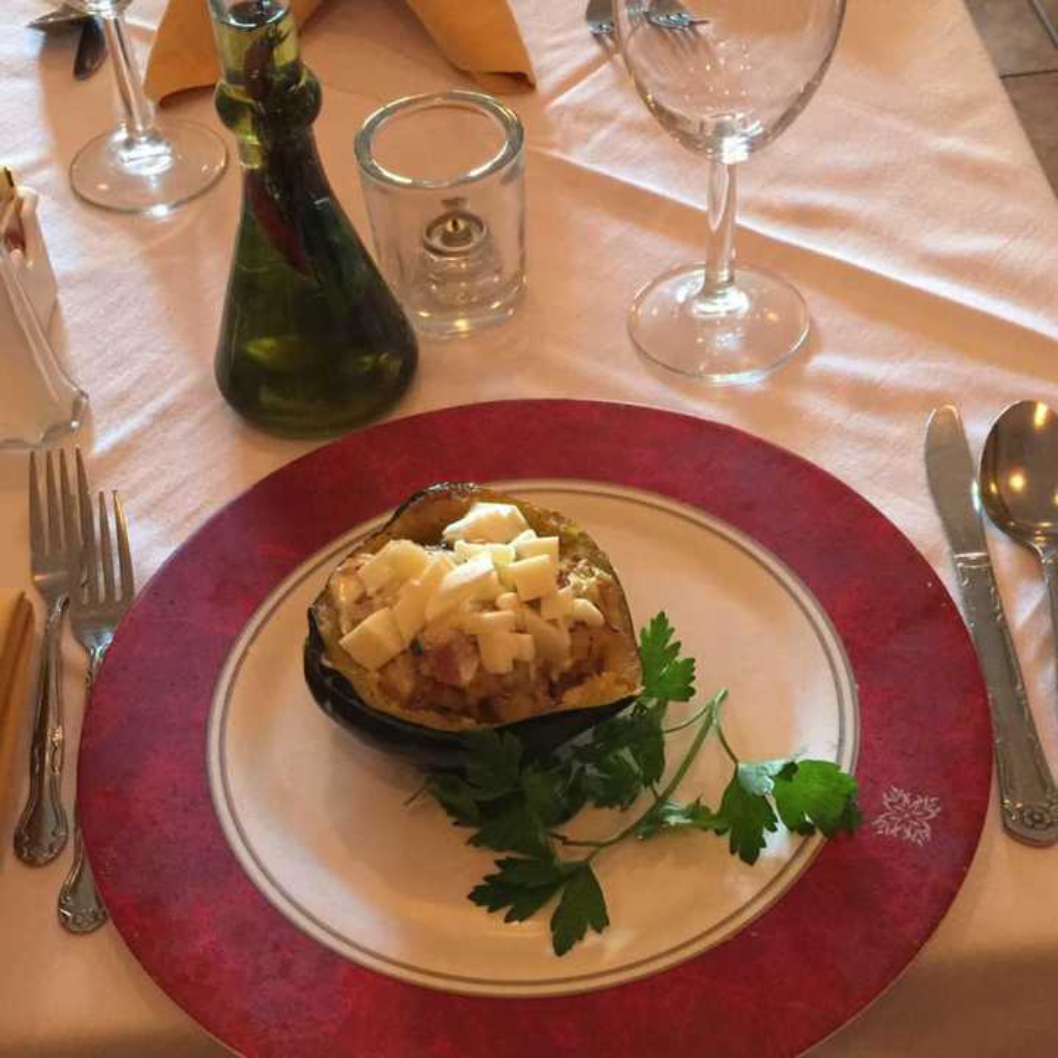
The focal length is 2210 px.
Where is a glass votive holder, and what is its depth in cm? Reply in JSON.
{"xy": [447, 207], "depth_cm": 84.8}
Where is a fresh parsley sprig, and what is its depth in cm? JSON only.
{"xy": [619, 783], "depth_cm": 67.0}
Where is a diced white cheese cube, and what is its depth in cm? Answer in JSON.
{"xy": [487, 523], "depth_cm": 70.6}
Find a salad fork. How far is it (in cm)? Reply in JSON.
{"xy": [94, 638], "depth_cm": 74.2}
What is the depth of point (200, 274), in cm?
90.4
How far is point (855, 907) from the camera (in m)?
0.637
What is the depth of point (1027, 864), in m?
0.661
